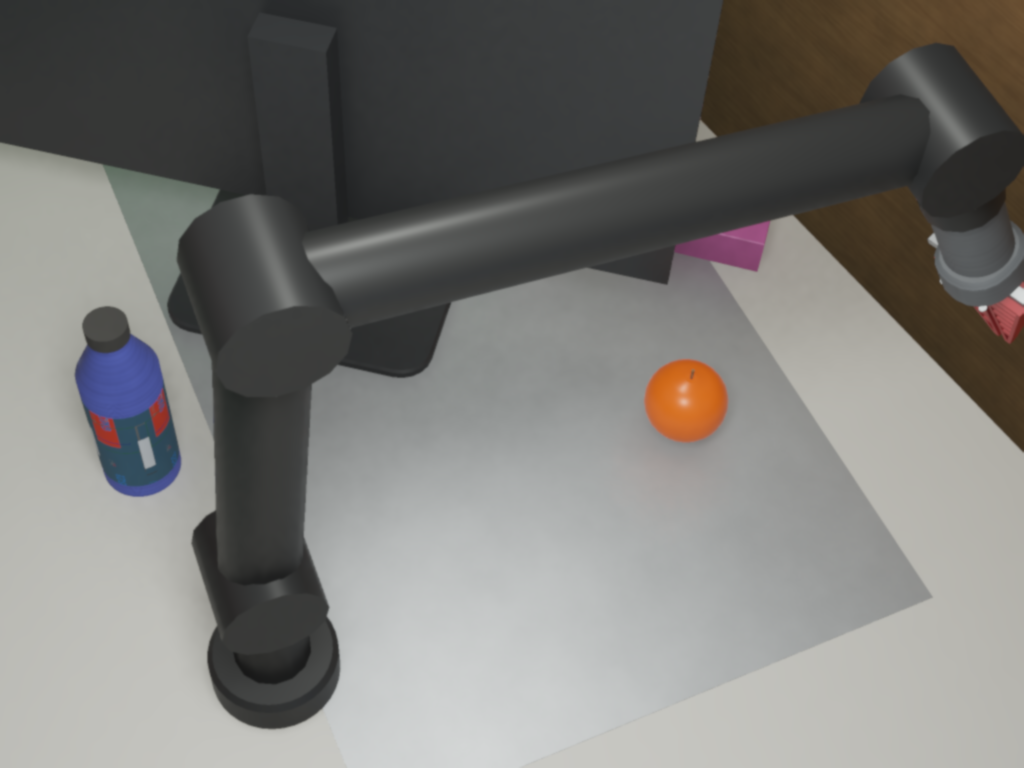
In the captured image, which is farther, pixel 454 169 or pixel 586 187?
pixel 454 169

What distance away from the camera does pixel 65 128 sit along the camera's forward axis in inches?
48.59

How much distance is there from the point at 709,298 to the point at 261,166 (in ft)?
1.251

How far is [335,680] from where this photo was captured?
42.76 inches

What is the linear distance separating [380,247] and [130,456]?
0.434m

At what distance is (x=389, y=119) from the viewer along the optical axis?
44.89 inches

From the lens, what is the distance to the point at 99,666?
1103 mm

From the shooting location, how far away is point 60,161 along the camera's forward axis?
4.512 feet

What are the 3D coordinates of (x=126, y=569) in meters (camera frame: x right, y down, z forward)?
(-0.278, 0.134, 1.148)

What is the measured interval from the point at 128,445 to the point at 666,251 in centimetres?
41.5

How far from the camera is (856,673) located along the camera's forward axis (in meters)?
1.125

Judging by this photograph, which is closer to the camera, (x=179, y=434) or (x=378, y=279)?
(x=378, y=279)

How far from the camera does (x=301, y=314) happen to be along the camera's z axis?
2.442ft

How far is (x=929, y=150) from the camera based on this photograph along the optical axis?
87.9cm

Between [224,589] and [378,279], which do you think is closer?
[378,279]

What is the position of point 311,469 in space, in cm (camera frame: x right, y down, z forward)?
(-15.2, 6.5, 120.3)

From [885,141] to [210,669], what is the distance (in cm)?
55.7
